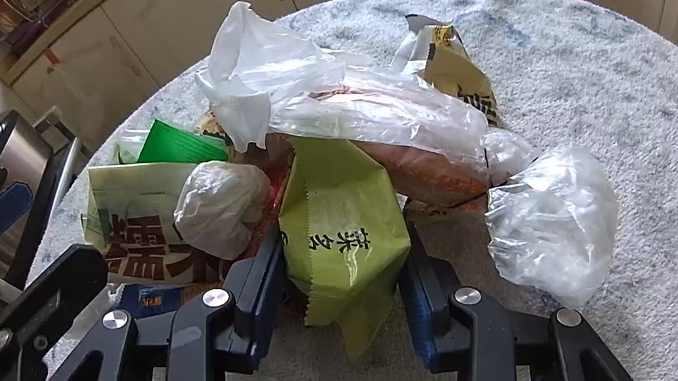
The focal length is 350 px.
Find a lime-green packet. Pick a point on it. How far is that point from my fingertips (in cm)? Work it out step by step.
Where the fingertips would meet: at (340, 237), depth ≈ 12.9 cm
Lime-green packet: at (343, 228), depth ≈ 9.1 cm
Ahead = object depth − fingertip depth = 9.1 − 12.9 = -3.8 cm
Right of the fingertips ≈ 0.1 cm
Down from the fingertips ≈ -1.3 cm
Distance = √(ahead² + right² + down²) = √((-3.8)² + 0.1² + (-1.3)²) = 4.0 cm
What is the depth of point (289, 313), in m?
0.131
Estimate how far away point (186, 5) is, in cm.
72.3
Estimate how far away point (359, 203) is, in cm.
9.5
